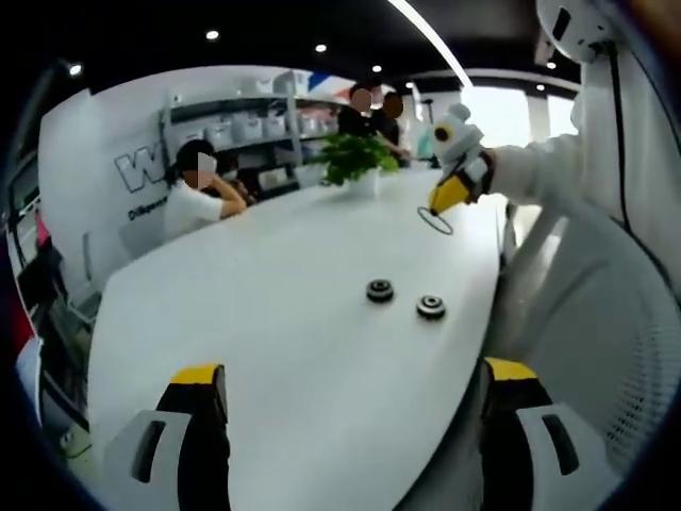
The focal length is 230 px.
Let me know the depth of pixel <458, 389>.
About 0.189 m.
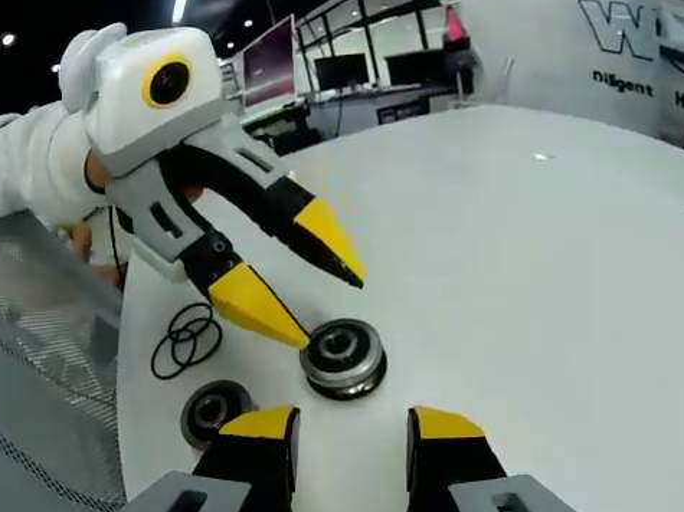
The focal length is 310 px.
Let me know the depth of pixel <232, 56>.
About 4.246 m.
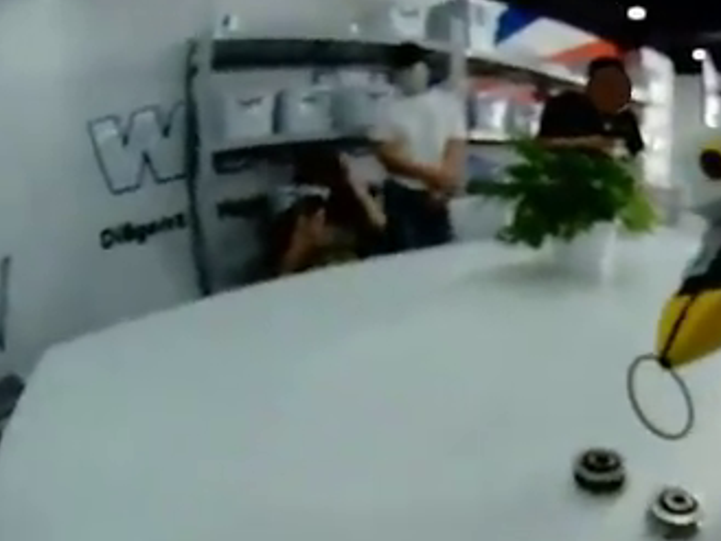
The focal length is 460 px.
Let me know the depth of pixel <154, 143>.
About 2.433 m.
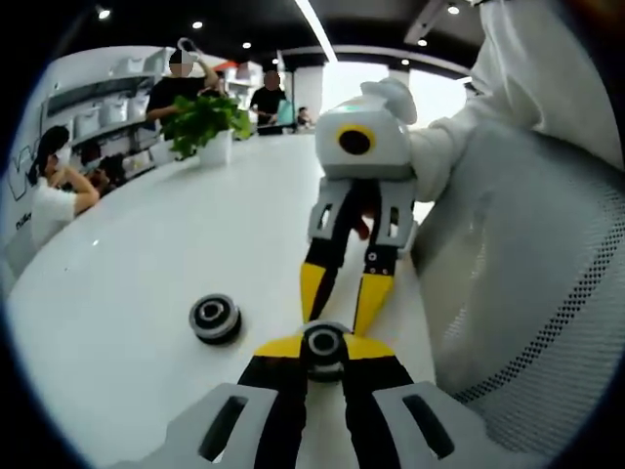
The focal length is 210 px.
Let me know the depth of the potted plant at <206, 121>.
About 0.543 m.
